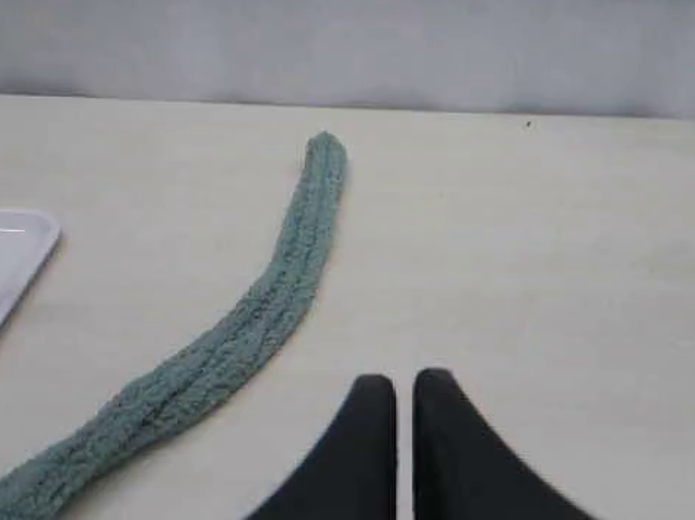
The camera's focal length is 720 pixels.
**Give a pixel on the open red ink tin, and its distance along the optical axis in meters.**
no open red ink tin in view

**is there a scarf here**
yes

